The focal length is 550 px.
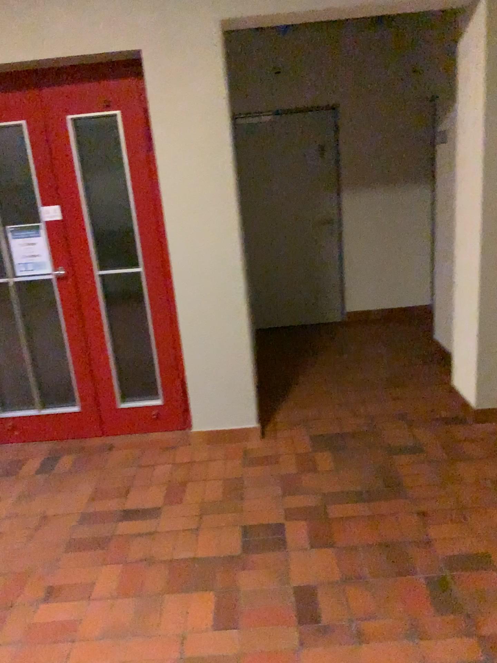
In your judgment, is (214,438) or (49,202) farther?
(214,438)

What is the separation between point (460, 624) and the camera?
1.92 metres

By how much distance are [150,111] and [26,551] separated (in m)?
2.21

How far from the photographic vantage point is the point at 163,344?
3.39 meters

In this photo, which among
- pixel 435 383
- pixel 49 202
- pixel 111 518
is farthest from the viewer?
pixel 435 383

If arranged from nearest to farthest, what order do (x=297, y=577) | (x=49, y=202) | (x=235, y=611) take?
(x=235, y=611) < (x=297, y=577) < (x=49, y=202)

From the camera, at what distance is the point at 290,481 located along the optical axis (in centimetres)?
288

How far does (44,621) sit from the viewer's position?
2.10 meters

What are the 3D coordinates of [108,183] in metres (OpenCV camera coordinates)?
(-0.80, -0.80, 3.15)

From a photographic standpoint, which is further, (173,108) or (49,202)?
(49,202)

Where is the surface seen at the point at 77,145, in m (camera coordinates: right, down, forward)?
(-0.95, -1.00, 3.08)

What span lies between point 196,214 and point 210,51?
0.81 meters

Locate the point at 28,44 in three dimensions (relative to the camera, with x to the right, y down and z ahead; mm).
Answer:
(-1094, -1400, 2748)

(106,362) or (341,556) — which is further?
(106,362)

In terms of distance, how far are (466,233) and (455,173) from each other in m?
0.37

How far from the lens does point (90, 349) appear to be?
3.41 meters

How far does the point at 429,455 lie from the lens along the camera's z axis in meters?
2.98

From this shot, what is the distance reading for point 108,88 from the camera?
2.98 meters

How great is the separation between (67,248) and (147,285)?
0.52m

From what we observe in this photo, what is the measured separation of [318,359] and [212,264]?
1812 millimetres

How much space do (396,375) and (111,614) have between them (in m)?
2.66

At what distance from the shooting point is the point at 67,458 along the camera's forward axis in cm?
332

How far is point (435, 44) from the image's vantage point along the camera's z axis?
401 centimetres
